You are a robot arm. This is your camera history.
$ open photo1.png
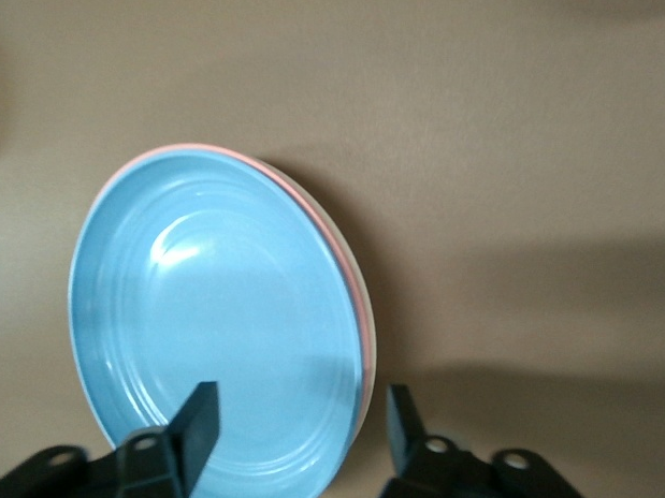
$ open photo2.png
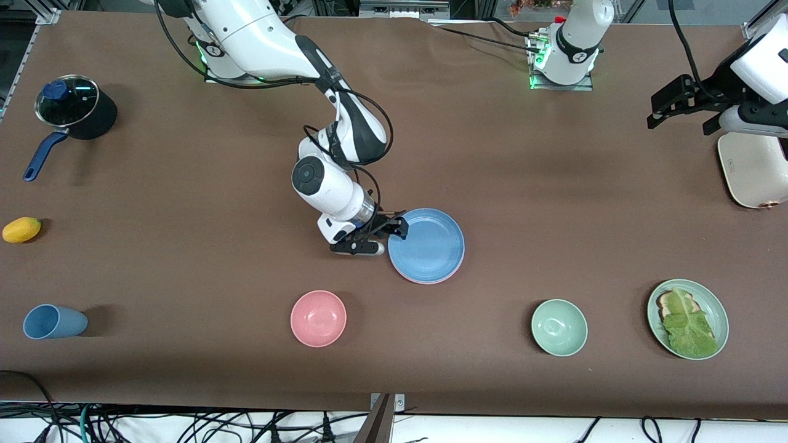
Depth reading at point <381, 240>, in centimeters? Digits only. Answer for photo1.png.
21.8

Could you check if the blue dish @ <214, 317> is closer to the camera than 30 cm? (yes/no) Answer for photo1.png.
yes

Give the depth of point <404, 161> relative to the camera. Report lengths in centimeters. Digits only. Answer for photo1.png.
20.9

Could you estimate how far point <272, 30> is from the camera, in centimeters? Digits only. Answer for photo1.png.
23.3

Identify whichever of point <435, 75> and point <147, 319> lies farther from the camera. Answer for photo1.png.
point <147, 319>

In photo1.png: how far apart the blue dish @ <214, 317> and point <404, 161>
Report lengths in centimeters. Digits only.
14.4

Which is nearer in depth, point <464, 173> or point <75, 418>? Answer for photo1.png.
point <464, 173>

